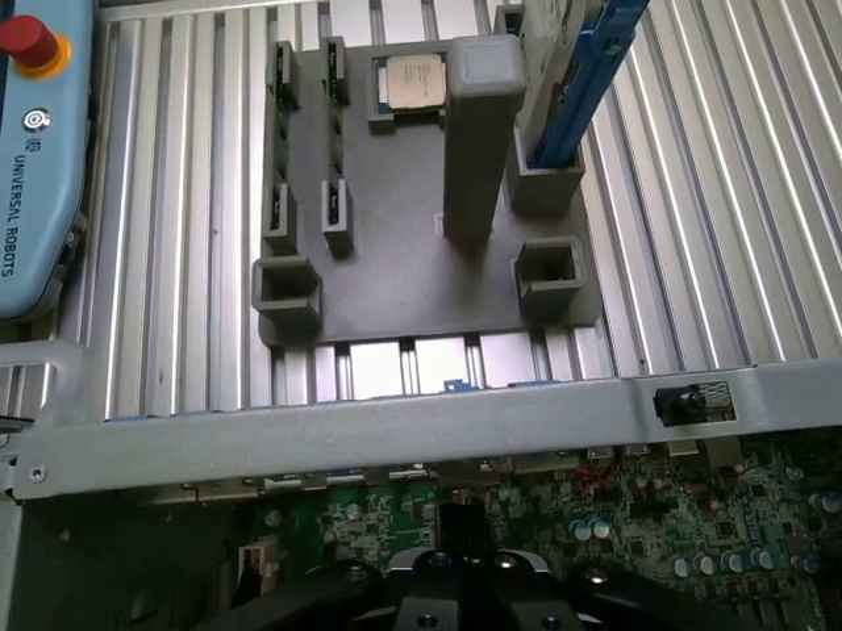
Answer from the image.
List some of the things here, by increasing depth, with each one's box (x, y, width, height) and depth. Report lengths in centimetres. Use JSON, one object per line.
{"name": "blue plastic part", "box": [528, 0, 122, 168], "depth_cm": 21.6}
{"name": "green circuit board", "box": [254, 430, 588, 201], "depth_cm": 25.6}
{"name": "blue plastic part", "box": [0, 0, 93, 321], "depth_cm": 31.3}
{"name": "CPU processor chip", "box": [379, 54, 67, 56], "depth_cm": 34.7}

